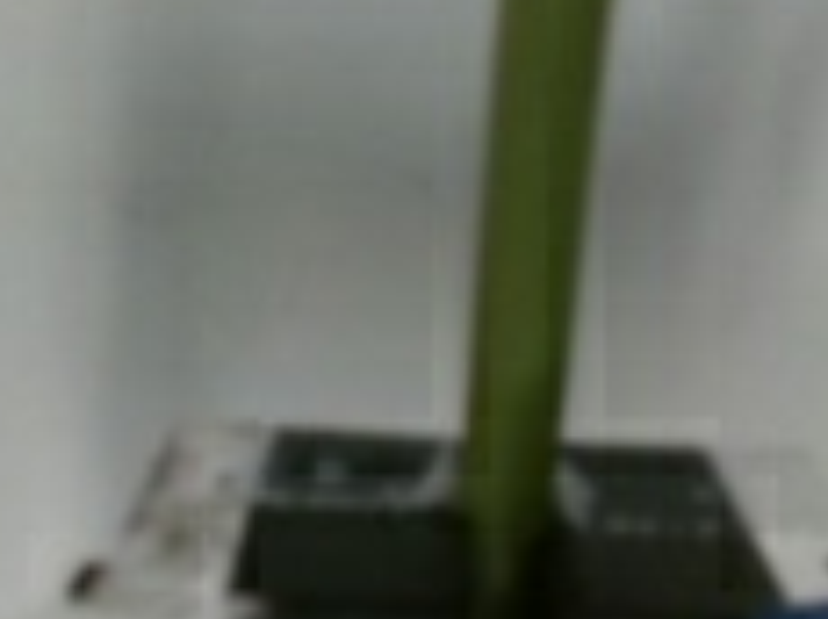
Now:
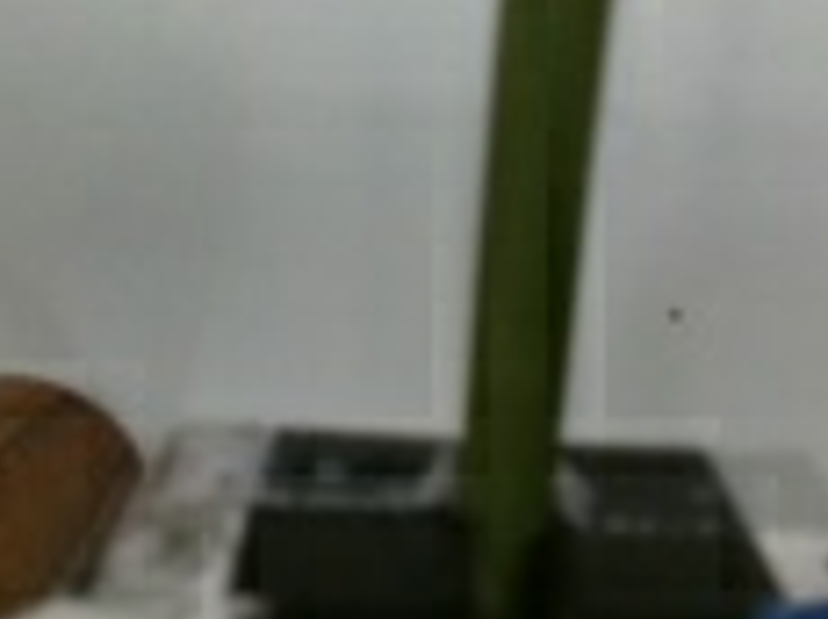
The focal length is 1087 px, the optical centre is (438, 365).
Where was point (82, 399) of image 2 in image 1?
out of view
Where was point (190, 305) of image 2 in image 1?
out of view
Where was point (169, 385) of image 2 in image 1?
out of view
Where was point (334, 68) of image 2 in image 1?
out of view
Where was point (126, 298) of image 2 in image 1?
out of view
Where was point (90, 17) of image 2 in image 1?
out of view
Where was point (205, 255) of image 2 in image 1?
out of view
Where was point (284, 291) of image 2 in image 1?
out of view
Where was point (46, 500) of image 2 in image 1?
out of view
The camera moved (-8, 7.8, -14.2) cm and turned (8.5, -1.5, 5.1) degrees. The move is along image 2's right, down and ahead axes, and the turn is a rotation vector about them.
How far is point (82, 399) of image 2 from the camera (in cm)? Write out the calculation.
Match in image 1: out of view, so can't triangulate
Depth ≈ 35.1 cm
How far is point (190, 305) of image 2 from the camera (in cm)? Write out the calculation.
Match in image 1: out of view, so can't triangulate
Depth ≈ 34.6 cm
